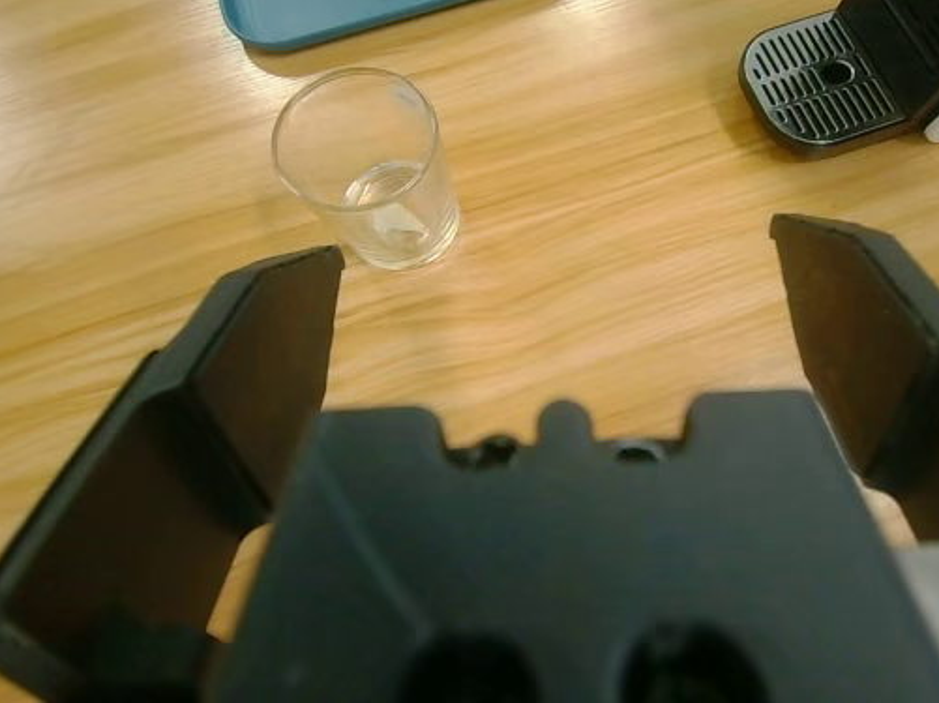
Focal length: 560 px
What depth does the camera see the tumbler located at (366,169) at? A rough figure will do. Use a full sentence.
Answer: The distance from the camera to the tumbler located at (366,169) is 0.32 m.
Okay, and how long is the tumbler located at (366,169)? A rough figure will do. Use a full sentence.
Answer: Measured end to end, the tumbler located at (366,169) is approximately 0.10 m.
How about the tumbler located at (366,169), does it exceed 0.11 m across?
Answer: no
